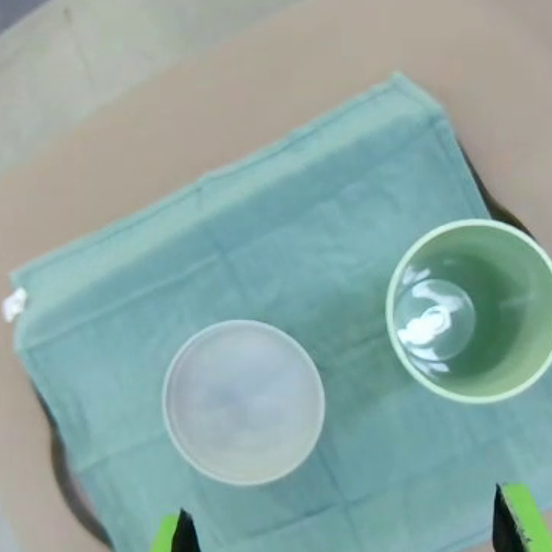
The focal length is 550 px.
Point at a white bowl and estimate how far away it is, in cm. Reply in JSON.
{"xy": [241, 390], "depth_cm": 39.4}
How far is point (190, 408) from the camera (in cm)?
38.8
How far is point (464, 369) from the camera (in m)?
0.386
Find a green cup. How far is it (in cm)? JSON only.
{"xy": [476, 299], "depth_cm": 39.1}
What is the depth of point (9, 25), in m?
1.232
